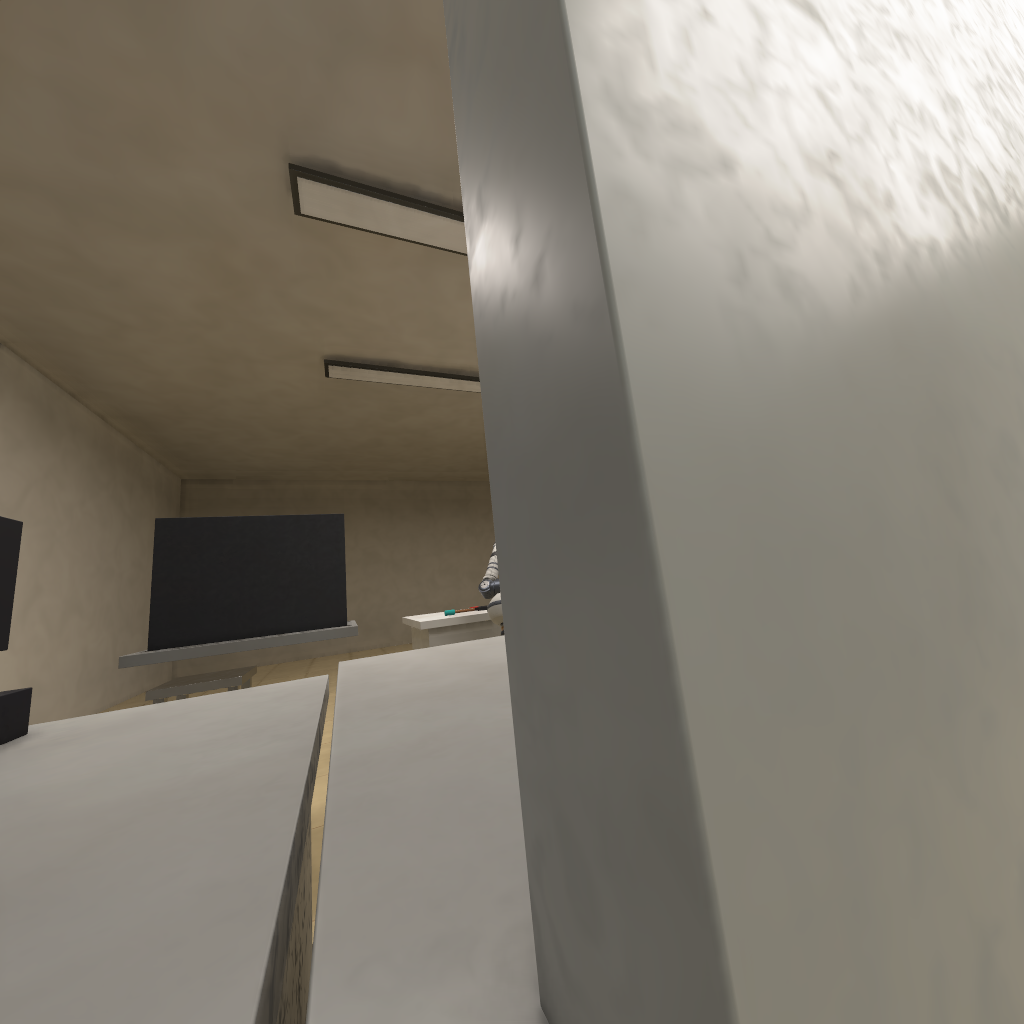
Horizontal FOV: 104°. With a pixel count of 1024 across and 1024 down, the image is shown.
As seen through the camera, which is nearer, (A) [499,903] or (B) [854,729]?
(B) [854,729]

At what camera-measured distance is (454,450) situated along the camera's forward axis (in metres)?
7.37

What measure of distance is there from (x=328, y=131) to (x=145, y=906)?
314.9cm

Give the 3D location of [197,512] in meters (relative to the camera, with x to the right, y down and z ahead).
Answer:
(-5.851, 0.009, 7.344)

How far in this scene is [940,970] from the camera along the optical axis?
10.6cm

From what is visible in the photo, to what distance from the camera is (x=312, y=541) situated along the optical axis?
173.6 cm

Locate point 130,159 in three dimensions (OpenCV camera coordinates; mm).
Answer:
(-2144, -1981, 2218)

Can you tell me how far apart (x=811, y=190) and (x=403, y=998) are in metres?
0.40

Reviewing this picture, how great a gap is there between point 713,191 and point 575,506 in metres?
0.12

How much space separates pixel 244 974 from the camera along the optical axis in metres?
0.19

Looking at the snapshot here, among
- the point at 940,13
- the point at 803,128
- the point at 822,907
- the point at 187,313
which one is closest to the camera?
the point at 822,907

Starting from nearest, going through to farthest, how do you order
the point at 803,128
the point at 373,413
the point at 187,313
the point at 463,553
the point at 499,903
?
the point at 803,128 → the point at 499,903 → the point at 187,313 → the point at 373,413 → the point at 463,553

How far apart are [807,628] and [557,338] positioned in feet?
0.39

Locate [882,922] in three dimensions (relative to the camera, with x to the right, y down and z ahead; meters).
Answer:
(0.095, 0.105, 0.101)

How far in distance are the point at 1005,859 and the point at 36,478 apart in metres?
6.10

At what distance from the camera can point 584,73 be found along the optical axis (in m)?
0.13

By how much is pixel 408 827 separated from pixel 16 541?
2.869ft

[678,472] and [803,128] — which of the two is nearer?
[678,472]

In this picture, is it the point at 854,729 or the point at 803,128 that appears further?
the point at 803,128

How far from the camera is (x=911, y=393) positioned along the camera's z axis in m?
0.17

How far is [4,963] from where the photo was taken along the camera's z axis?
0.700 feet

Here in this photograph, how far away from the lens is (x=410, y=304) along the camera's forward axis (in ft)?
11.65

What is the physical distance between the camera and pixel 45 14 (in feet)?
5.47
